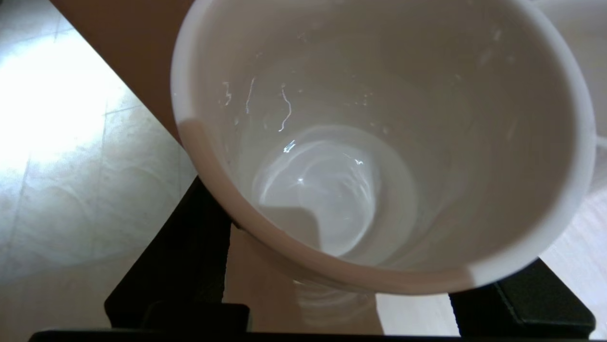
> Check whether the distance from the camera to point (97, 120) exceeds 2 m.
no
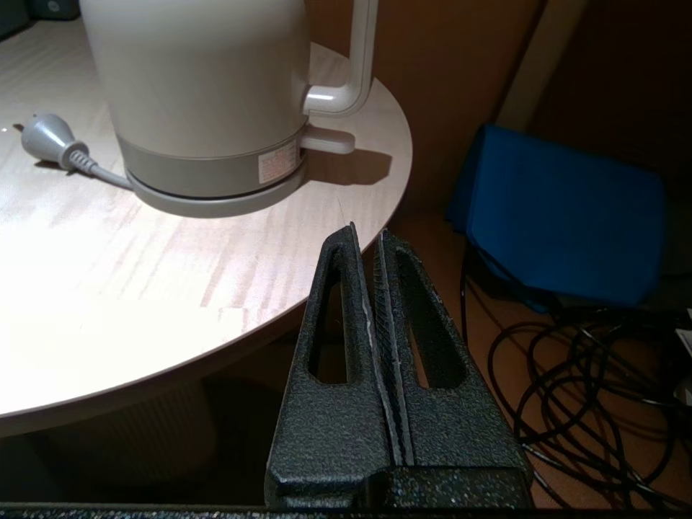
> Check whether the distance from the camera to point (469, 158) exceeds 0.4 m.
yes
